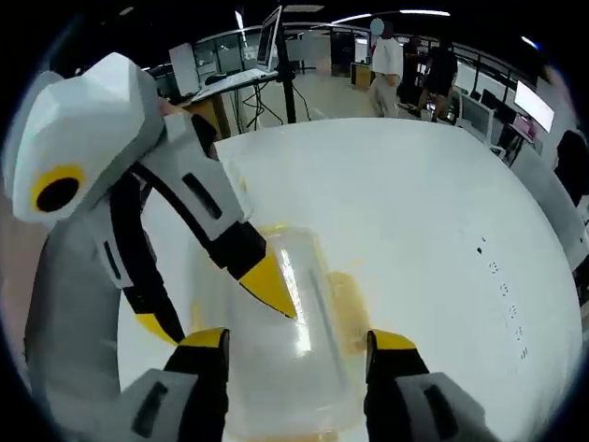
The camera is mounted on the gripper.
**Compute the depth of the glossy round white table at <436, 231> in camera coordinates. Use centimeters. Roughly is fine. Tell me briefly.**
From the lens, the glossy round white table at <436, 231> is about 24 centimeters away.

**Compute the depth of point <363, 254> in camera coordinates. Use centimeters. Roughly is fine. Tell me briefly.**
From the lens, point <363, 254> is about 23 centimeters away.

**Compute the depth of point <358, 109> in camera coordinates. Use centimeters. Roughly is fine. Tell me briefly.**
From the lens, point <358, 109> is about 256 centimeters away.

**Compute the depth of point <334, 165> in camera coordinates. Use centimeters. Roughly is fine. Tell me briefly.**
From the lens, point <334, 165> is about 36 centimeters away.

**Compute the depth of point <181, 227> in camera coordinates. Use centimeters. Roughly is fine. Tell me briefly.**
From the lens, point <181, 227> is about 29 centimeters away.

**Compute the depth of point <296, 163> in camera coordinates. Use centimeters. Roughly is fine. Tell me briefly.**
From the lens, point <296, 163> is about 37 centimeters away.

